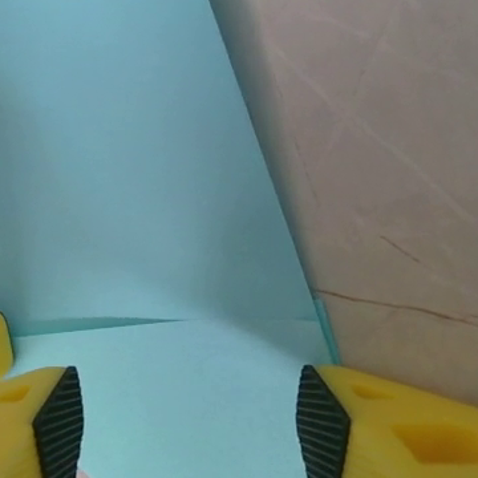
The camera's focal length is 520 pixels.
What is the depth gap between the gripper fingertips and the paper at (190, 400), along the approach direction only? 0.017 meters
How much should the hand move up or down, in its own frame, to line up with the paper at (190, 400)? down 0.020 meters
